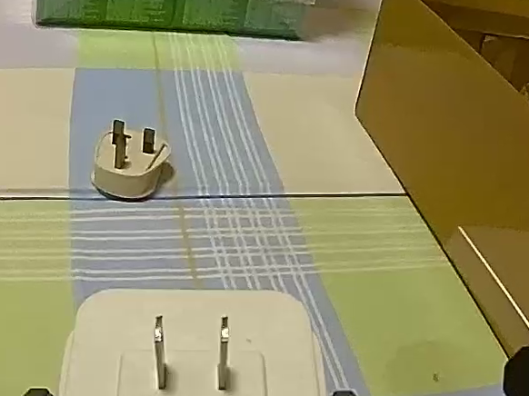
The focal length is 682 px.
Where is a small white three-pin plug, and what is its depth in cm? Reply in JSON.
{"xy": [129, 165], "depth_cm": 43.4}
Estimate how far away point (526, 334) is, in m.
0.18
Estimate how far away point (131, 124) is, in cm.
50.7
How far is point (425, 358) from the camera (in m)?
0.36
